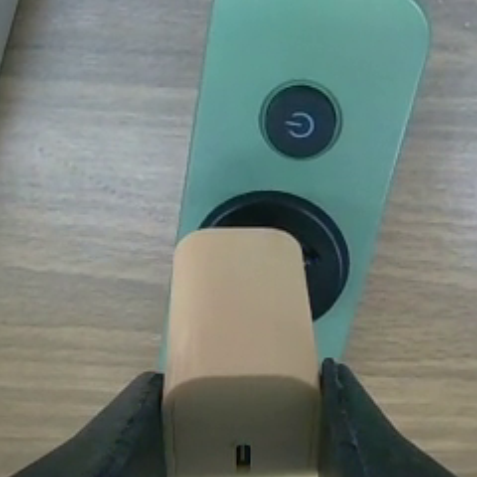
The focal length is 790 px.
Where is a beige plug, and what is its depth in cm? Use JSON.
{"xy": [241, 366], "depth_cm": 13.0}
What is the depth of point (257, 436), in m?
0.133
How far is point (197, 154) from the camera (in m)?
0.174
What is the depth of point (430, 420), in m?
0.240
